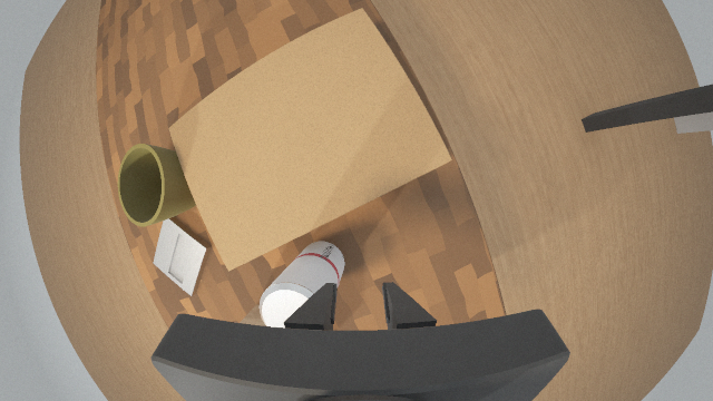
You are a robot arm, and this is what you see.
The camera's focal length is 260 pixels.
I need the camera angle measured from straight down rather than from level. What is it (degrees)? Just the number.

6

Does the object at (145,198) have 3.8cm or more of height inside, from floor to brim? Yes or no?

yes

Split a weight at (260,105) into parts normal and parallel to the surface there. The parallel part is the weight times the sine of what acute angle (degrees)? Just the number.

0

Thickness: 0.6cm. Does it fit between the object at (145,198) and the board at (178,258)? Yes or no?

yes

